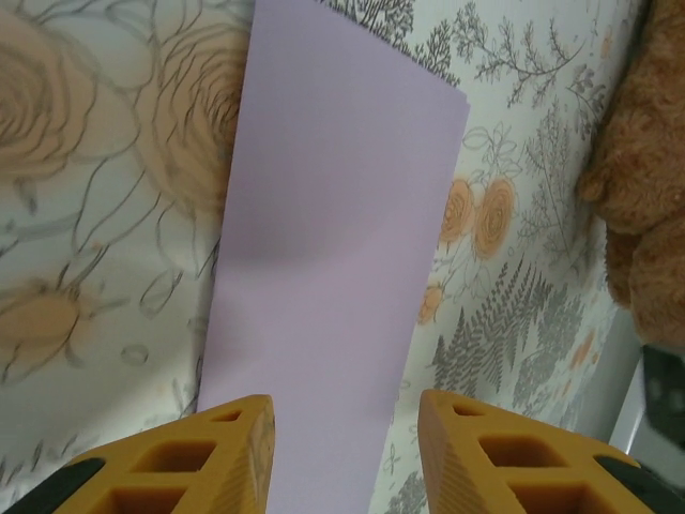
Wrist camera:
Question: If this photo were flipped top-to-bottom, on which side would the teddy bear @ x=632, y=182 appear, left or right?
Answer: right

Question: Going to the teddy bear @ x=632, y=182 and then back again, does the gripper move leftward first, in the camera's view?
Answer: no

